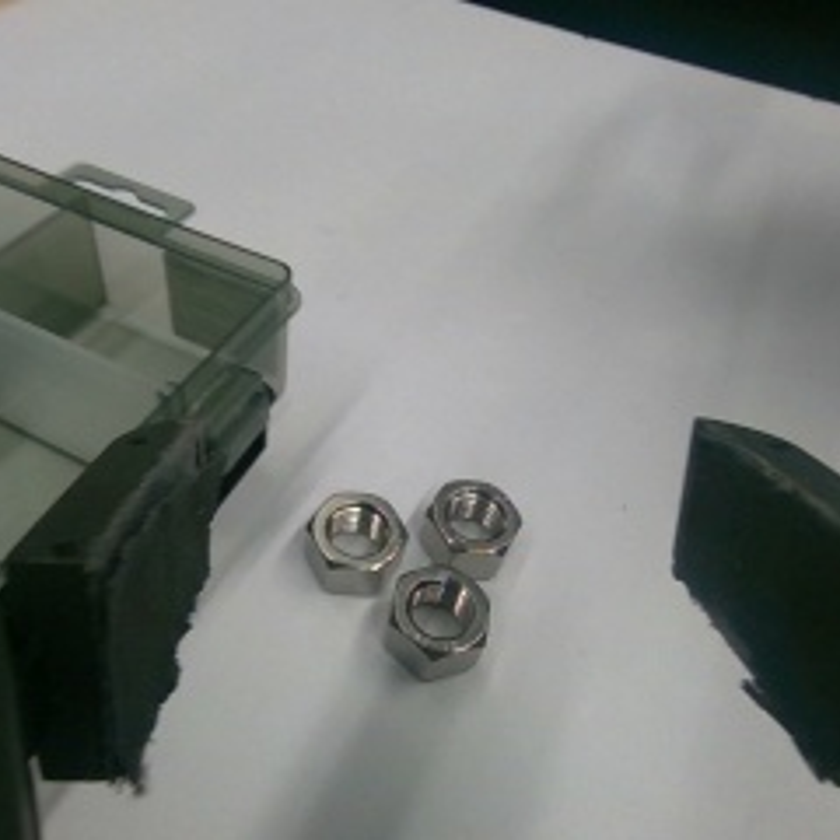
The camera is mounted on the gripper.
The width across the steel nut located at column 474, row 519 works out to 2 centimetres.
